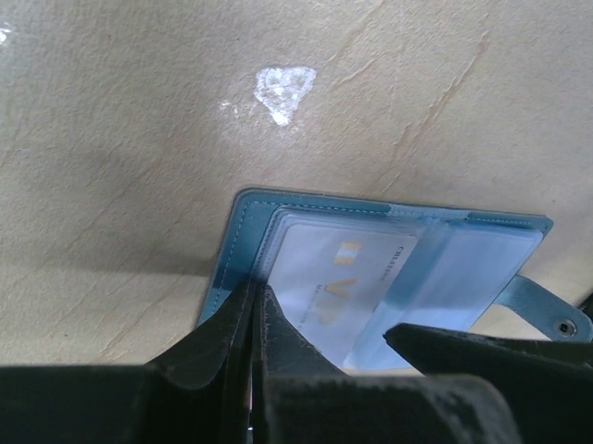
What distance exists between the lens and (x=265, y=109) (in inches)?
4.34

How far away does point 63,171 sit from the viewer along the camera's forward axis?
0.10m

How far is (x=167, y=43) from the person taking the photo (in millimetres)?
91

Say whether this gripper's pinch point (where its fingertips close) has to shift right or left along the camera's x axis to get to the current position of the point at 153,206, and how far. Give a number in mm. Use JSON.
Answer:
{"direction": "left", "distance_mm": 28}

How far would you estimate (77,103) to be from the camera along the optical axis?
9.2 cm

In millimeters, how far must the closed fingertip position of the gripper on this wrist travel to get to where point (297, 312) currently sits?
27

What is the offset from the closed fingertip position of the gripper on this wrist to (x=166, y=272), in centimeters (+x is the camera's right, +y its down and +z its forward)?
(-3.1, -0.8, -0.9)

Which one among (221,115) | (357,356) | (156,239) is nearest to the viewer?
(221,115)

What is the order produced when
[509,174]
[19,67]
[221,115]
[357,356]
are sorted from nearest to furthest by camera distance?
[19,67] < [221,115] < [509,174] < [357,356]

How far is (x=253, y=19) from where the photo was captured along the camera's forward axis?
9.4 centimetres

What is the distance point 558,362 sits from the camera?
0.466ft

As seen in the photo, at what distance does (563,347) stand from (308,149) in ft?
0.39

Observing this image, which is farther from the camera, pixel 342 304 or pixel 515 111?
pixel 342 304

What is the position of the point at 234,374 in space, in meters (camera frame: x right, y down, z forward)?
(-0.012, 0.031, 0.079)

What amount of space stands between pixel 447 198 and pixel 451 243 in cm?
2.3

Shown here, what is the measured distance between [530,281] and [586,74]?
11.2 centimetres

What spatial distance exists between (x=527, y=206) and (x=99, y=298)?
0.602 ft

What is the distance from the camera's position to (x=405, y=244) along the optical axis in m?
0.16

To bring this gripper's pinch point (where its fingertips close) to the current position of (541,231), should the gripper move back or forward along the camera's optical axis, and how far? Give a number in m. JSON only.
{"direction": "forward", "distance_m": 0.050}

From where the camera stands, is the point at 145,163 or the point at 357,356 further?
the point at 357,356

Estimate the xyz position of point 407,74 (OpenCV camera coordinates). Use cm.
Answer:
(3.2, -4.3, 11.8)

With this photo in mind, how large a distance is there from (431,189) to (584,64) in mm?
63

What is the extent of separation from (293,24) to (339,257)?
0.09 metres

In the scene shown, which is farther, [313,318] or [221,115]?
[313,318]

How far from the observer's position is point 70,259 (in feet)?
0.40

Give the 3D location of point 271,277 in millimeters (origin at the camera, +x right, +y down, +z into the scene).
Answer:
(-10, 21, 149)

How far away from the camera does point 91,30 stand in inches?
3.30
